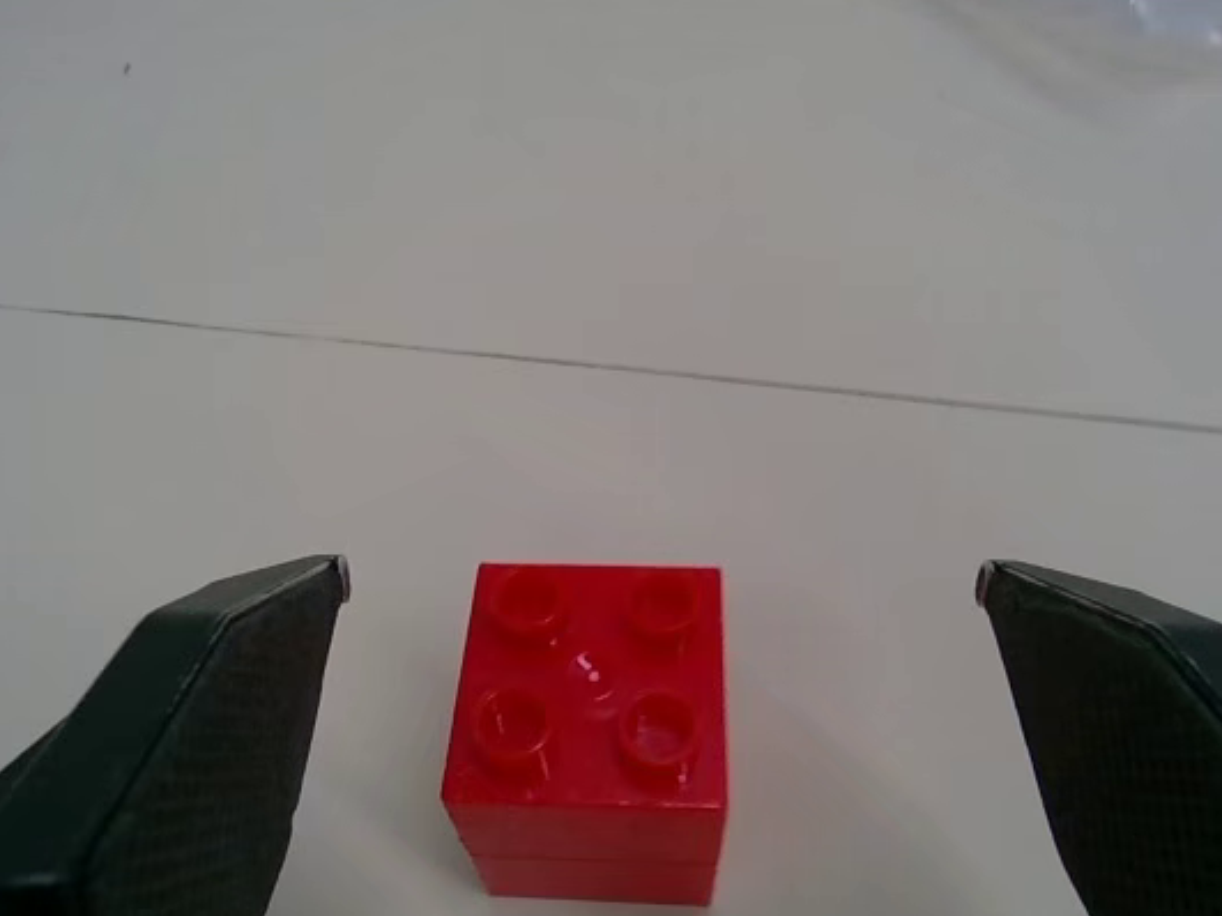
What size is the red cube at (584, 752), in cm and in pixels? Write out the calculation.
Physical span ~ 4.4 cm
Edge pixels: (582, 897), (588, 568)
Span in the image = sqrt((588 - 582)**2 + (897 - 568)**2) = 329 px
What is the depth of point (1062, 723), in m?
0.083
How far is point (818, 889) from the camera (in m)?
0.114
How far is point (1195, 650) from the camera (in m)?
0.069
